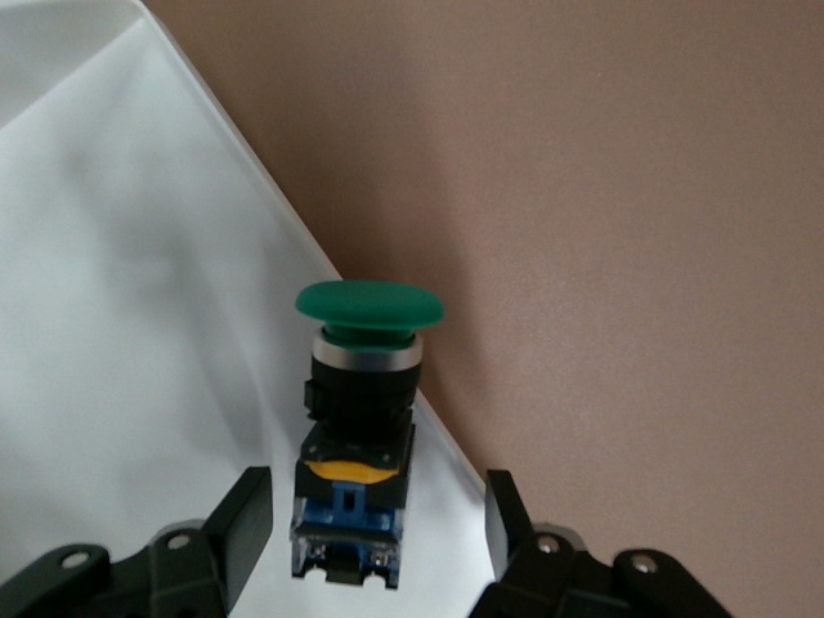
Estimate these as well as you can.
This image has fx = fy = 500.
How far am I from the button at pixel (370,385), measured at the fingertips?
5.6 cm from the fingertips.

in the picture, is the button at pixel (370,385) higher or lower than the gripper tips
In the picture, the button at pixel (370,385) appears higher than the gripper tips.

